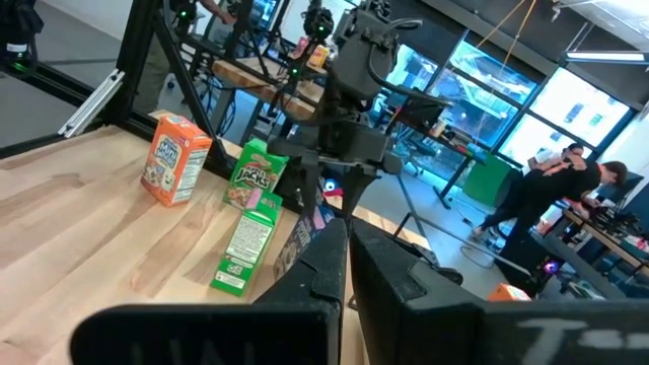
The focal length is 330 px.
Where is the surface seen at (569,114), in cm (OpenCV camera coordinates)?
(320.1, -87.1, 428.6)

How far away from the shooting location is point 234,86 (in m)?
1.870

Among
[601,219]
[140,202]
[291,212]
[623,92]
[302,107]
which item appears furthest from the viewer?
[623,92]

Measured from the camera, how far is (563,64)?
4.099 meters

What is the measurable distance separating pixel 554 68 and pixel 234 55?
13.477 feet

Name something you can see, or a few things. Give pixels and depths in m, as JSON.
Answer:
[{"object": "orange box", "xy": [174, 159], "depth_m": 0.491}, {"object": "green box", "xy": [246, 243], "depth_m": 0.391}]

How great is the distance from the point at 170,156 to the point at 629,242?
3.519 meters

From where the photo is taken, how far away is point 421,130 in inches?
160.70

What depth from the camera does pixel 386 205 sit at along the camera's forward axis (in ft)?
11.172

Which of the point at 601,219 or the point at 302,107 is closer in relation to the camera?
the point at 302,107

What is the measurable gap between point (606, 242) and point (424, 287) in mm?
3571

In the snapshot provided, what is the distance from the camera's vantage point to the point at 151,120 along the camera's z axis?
68.8 centimetres

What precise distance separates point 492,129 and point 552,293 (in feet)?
7.287

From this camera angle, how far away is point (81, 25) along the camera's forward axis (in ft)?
12.378

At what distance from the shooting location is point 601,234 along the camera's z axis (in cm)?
280.0

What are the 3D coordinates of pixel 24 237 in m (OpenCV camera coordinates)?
(-0.324, 0.062, 0.356)

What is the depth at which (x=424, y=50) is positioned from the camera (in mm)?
4246

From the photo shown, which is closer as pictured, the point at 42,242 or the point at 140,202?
the point at 42,242
